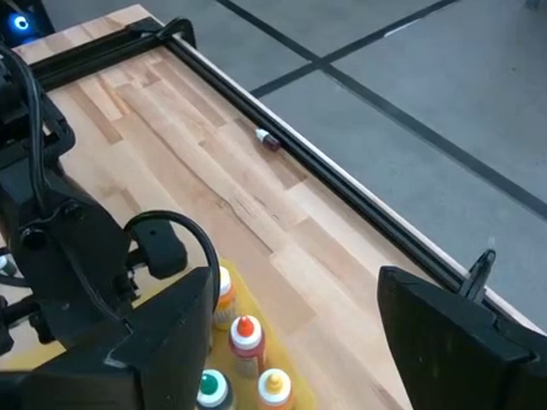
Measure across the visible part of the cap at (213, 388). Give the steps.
Real span ≈ 2.7 cm
Endpoints: (209, 406), (218, 372)
Apparent span = √((218 − 209)² + (406 − 372)²) = 35 px
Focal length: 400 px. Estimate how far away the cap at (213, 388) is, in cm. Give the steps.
Depth = focal length × real span ÷ apparent span = 400 × 2.7 ÷ 35 = 30.9 cm
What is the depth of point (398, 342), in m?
0.10
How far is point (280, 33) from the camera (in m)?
2.42
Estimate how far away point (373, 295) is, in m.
0.48
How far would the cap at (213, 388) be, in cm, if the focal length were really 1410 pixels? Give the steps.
Depth = focal length × real span ÷ apparent span = 1410 × 2.7 ÷ 35 = 108.8 cm
